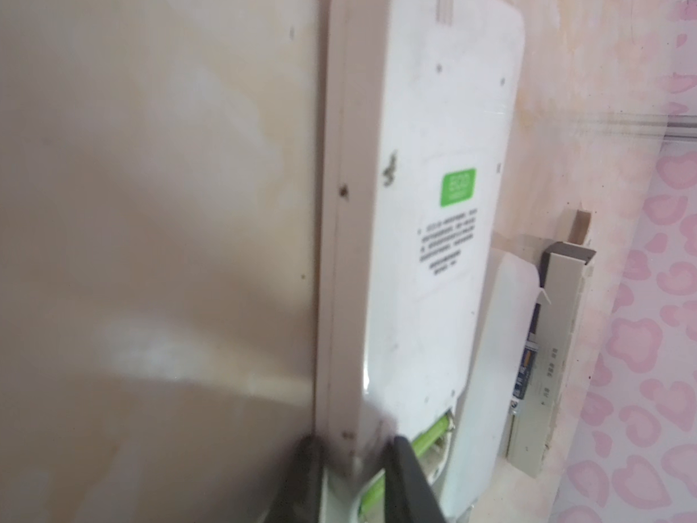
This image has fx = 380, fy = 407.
Q1. How much does the wrist need to advance for the fingertips to be even with the remote located at (x=429, y=136)?
A1. 14 mm.

Q2. What's the left-right separation from the fingertips to the remote located at (x=429, y=136)?
A2. 16 mm right.

